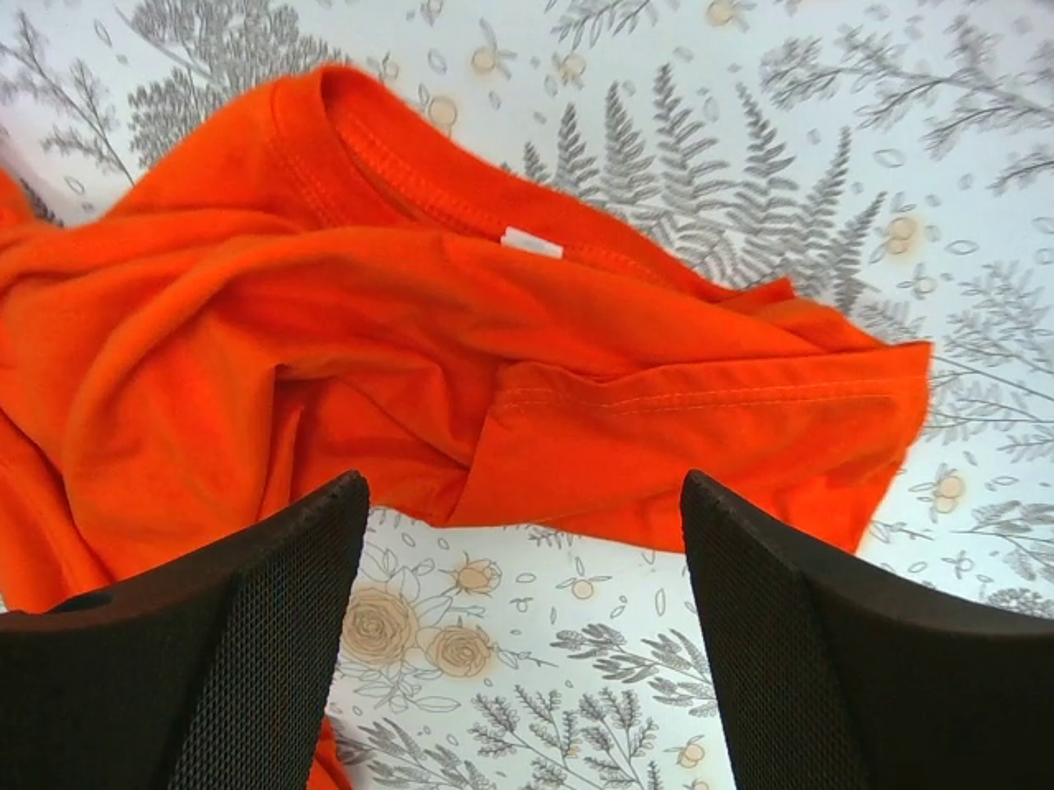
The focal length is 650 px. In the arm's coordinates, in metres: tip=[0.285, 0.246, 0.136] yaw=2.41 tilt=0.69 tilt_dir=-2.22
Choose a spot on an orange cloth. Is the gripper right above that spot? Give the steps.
Orange cloth: pixel (298, 308)
Spot straight below the gripper: (540, 408)
Error right in the image ≈ -0.087 m
Error up in the image ≈ 0.037 m
Image right, in the arm's axes = (cos(yaw), sin(yaw)) = (cos(2.41), sin(2.41)) = (-0.744, 0.668)
Image up, in the arm's axes = (-sin(yaw), cos(yaw)) = (-0.668, -0.744)
Move = error right × image right + error up × image up = -0.087 × (-0.744, 0.668) + 0.037 × (-0.668, -0.744) = (0.040, -0.086) m
Target = tip + move = (0.285, 0.246) + (0.040, -0.086) = (0.325, 0.160) m
Length of the move = √(0.040² + (-0.086)²) = 0.095 m
Lined up (within 0.02 m)? 0.095 ≥ 0.02, so no
